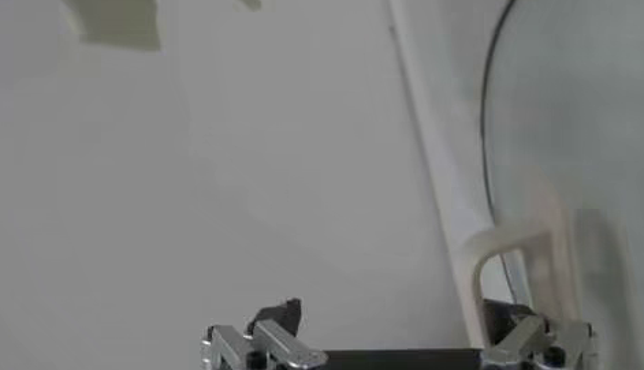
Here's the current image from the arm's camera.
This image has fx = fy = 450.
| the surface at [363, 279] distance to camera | 59.1 cm |
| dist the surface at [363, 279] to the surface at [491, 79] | 37.6 cm |
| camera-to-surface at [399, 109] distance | 54.1 cm |
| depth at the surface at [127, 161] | 55.0 cm |
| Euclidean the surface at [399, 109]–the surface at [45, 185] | 42.4 cm |
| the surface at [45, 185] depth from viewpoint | 55.4 cm |
